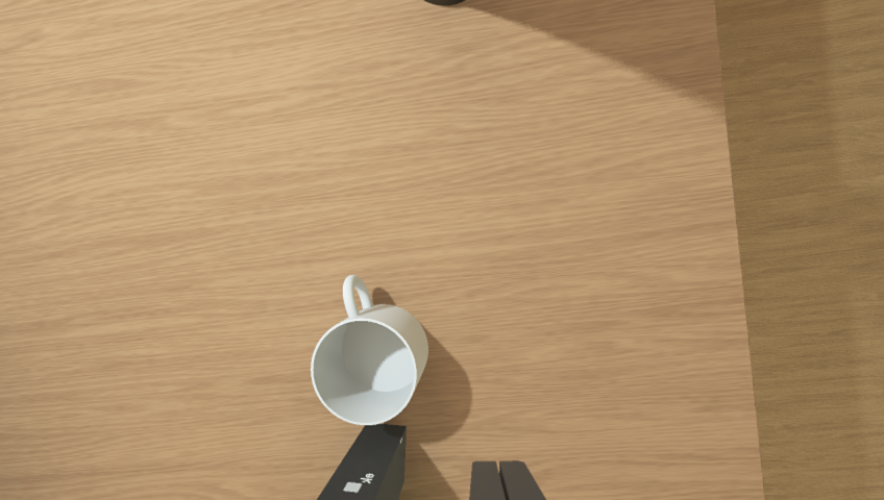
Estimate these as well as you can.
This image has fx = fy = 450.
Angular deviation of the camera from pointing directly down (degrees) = 7 deg
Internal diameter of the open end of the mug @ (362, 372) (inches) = 4 inches
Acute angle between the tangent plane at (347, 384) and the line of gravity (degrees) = 1 deg
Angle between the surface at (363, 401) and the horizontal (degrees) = 89 deg
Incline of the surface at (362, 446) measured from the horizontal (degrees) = 90 deg
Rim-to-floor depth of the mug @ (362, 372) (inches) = 3 inches
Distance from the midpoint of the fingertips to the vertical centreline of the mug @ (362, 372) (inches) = 5 inches
